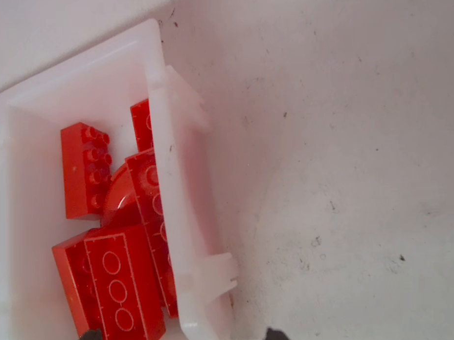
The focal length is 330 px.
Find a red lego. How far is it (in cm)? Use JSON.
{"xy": [116, 247], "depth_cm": 19.1}
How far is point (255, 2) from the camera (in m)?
0.235
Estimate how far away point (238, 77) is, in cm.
23.1
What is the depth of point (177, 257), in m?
0.144
